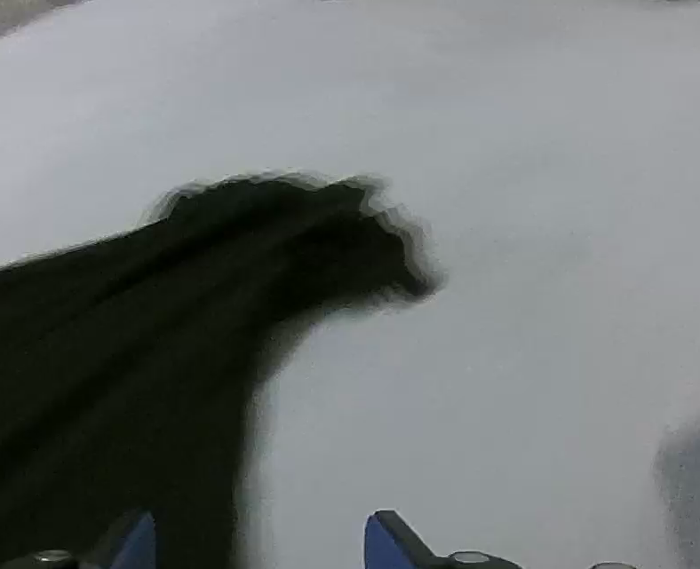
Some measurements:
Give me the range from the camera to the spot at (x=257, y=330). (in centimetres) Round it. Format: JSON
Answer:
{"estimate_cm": 32}
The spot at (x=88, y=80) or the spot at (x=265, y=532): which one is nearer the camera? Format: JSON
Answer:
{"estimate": "spot at (x=265, y=532)"}
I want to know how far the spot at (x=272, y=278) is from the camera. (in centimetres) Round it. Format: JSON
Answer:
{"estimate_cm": 33}
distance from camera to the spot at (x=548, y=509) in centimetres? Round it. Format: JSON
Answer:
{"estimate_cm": 23}
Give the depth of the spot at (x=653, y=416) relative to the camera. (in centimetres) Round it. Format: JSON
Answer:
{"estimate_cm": 24}
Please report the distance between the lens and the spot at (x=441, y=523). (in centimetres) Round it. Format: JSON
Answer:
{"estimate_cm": 23}
